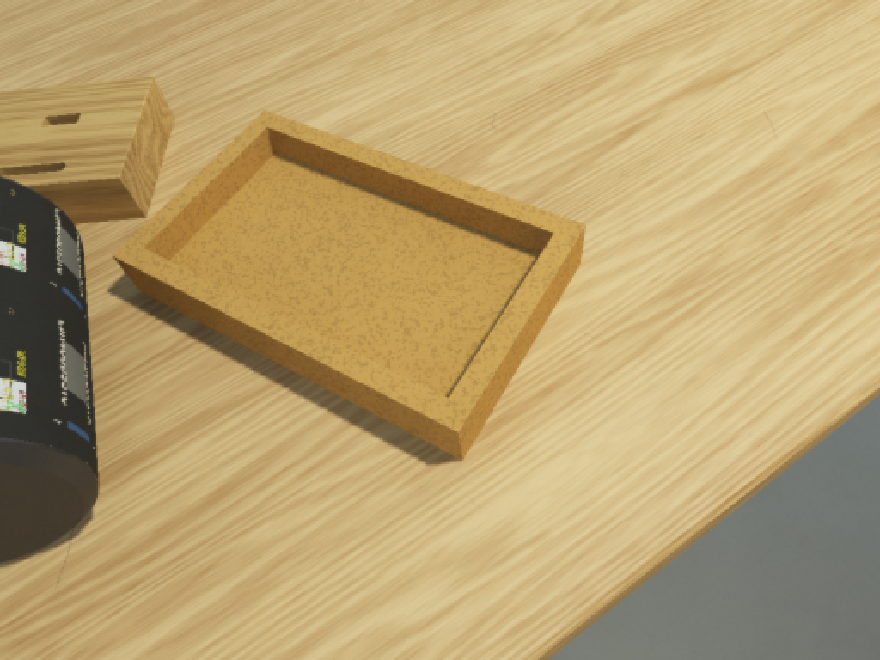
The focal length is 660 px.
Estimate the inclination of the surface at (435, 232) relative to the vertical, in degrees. 90
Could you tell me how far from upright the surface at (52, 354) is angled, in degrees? 17
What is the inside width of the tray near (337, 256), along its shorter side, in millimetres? 75
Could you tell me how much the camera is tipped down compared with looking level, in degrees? 56
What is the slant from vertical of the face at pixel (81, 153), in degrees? 90
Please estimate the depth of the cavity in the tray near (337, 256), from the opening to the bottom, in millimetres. 14
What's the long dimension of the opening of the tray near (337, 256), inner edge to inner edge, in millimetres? 134
